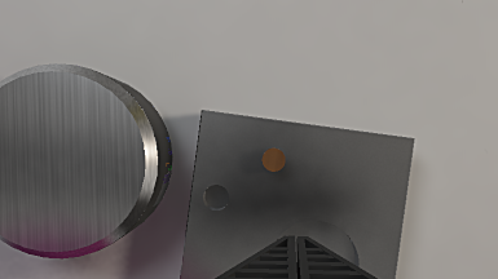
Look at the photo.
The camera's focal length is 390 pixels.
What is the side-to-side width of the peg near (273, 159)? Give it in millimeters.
11
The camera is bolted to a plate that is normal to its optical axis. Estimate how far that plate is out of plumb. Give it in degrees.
87
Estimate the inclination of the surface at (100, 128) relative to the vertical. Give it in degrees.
90
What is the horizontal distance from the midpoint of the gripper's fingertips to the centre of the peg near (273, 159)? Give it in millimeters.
32
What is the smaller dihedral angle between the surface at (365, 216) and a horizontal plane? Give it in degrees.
0
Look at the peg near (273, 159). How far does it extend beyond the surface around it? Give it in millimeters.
7
